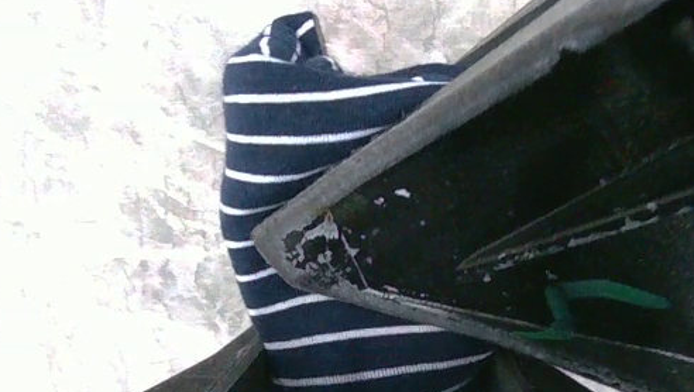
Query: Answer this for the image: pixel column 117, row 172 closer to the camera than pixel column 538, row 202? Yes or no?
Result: No.
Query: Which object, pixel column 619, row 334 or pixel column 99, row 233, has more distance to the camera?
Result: Pixel column 99, row 233.
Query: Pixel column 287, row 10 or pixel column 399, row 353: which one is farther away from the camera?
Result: Pixel column 287, row 10.
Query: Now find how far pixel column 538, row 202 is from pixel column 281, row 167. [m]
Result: 0.041 meters.
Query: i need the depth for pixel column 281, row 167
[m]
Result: 0.100 meters.
